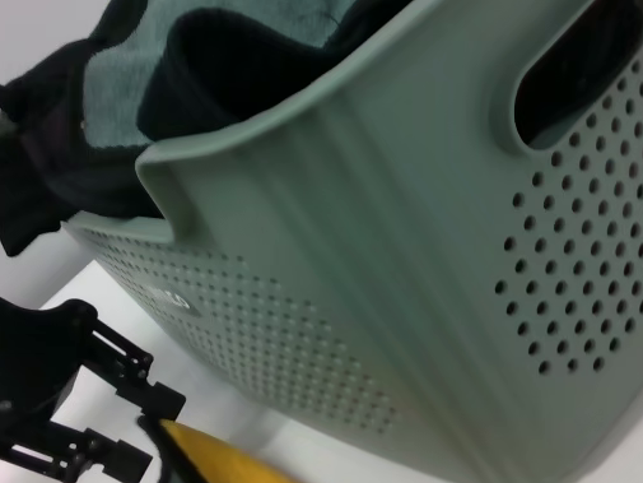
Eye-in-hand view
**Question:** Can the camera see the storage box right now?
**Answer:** Yes.

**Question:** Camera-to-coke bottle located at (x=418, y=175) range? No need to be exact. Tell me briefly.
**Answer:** I can't find the coke bottle in this picture.

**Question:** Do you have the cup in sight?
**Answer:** No.

